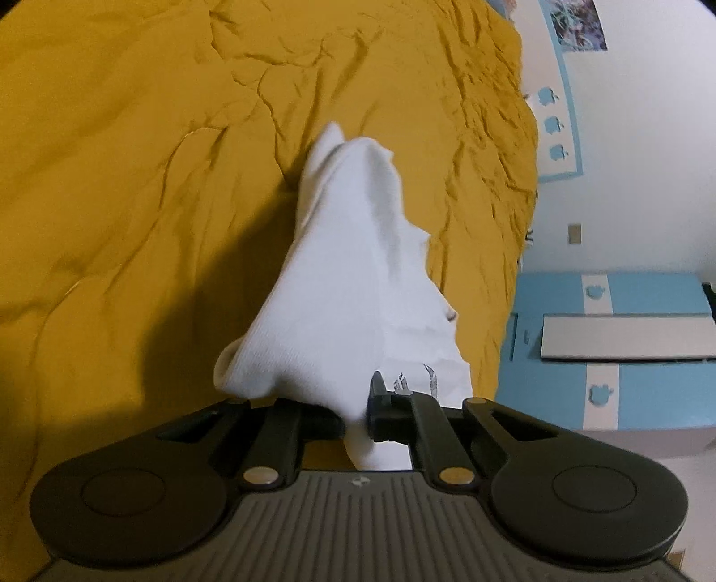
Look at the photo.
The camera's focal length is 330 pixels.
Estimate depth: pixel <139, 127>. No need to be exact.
10cm.

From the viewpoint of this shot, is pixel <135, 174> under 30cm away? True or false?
True.

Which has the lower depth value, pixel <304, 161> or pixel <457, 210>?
Pixel <304, 161>.

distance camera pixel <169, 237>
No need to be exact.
13cm.

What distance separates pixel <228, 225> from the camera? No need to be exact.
16cm.

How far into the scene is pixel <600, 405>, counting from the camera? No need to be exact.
135cm.

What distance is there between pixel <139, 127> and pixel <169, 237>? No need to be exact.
5cm.

